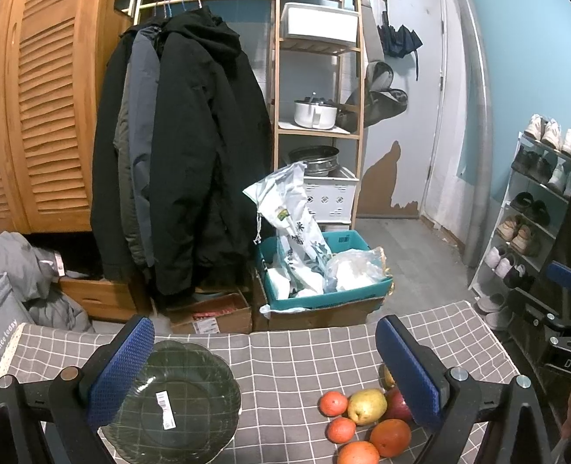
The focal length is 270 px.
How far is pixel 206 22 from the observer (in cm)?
52.8

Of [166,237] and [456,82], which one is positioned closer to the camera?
[166,237]

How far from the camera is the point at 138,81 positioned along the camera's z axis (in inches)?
19.63

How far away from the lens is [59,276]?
0.740 m

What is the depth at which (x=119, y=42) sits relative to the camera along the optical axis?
48.3 cm

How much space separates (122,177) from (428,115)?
190.7 centimetres

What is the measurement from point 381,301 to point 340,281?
0.505 feet

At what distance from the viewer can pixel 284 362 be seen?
454 millimetres

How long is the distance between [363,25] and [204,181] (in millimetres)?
801

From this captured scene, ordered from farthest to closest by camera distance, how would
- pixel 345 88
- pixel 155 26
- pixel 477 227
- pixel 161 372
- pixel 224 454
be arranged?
pixel 477 227 → pixel 345 88 → pixel 155 26 → pixel 161 372 → pixel 224 454

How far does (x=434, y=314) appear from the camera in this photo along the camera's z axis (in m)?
0.561

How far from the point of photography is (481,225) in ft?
4.349

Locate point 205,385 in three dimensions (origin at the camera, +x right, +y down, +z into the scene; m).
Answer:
(-0.133, 0.265, 0.393)

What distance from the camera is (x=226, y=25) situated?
0.678 meters

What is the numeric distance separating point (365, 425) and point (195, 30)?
0.907 m

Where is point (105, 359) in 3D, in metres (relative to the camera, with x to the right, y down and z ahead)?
(-0.060, 0.043, 0.068)

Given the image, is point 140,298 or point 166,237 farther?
point 140,298

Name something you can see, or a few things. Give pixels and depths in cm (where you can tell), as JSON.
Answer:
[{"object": "worktop", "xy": [287, 350], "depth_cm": 47.7}, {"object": "dark green glass plate", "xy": [178, 407]}]
